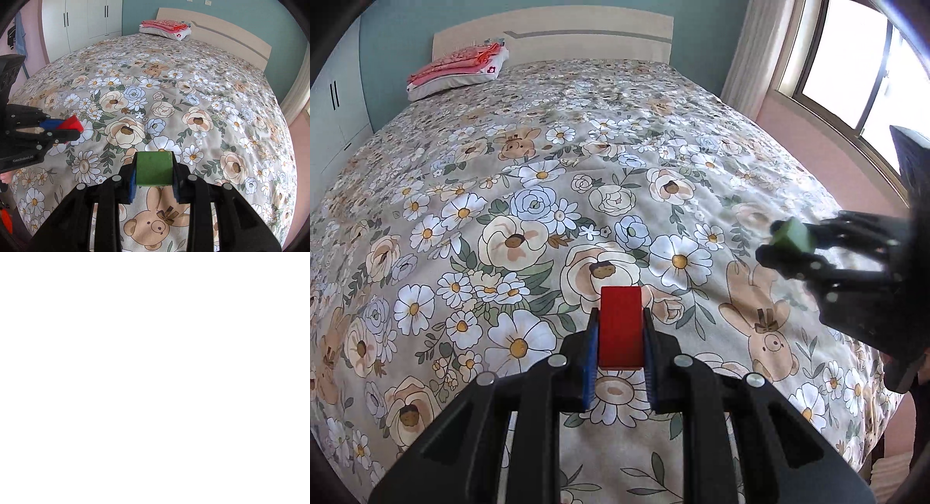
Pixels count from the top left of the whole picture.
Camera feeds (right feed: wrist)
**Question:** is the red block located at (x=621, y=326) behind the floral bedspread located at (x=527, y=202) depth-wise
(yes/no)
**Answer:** no

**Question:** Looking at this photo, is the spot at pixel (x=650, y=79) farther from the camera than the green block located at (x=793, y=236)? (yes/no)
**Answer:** yes

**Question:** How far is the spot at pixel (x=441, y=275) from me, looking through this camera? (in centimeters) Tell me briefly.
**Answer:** The camera sees the spot at pixel (x=441, y=275) at a depth of 21.9 centimetres.

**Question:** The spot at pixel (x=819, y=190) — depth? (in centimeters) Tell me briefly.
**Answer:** The spot at pixel (x=819, y=190) lies at roughly 48.9 centimetres from the camera.

